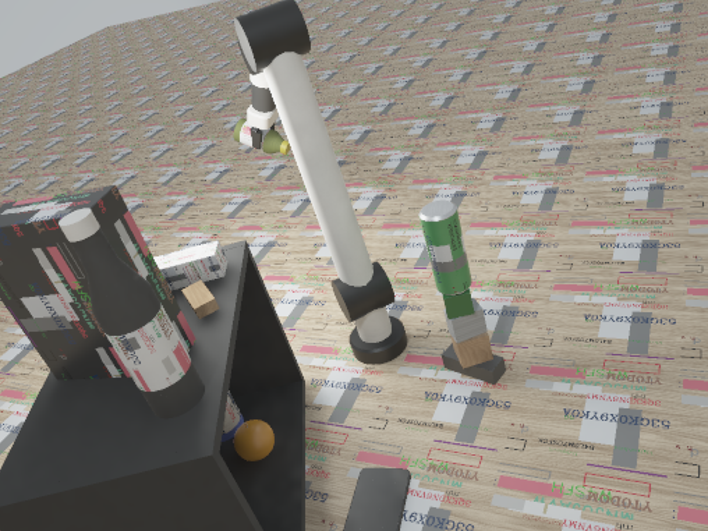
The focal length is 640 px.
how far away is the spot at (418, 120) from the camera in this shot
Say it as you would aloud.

One hundred ninety-nine centimetres.

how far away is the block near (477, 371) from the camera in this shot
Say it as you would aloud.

One hundred centimetres.

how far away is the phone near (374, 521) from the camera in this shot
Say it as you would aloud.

Eighty-four centimetres.

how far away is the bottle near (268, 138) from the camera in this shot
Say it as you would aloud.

One hundred forty-one centimetres.

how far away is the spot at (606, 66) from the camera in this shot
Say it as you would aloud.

One hundred ninety-five centimetres.

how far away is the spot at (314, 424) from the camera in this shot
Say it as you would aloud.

One hundred three centimetres.

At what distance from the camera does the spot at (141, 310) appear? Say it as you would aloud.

Sixty-one centimetres.

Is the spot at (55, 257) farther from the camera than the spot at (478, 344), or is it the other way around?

The spot at (478, 344).

